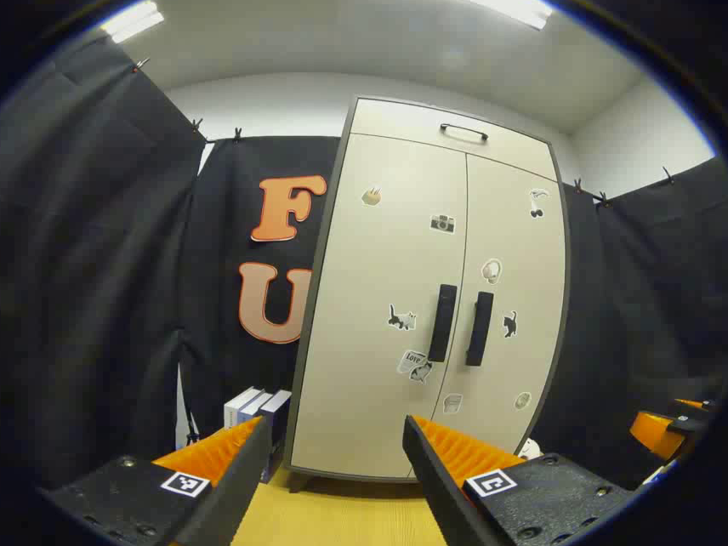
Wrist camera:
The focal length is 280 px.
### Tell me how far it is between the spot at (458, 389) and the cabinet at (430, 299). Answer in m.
0.203 m

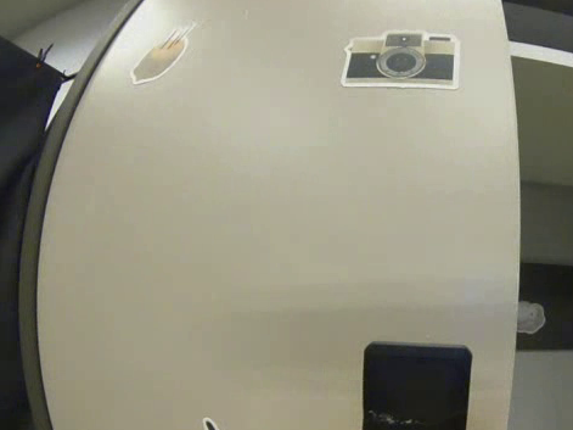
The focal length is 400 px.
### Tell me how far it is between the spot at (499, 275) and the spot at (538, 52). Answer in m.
0.164 m

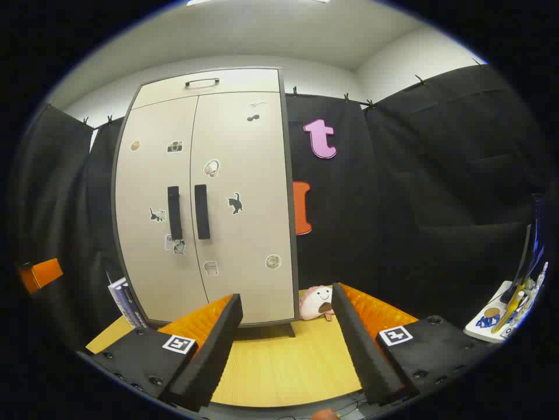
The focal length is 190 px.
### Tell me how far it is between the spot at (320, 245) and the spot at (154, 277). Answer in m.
0.950 m

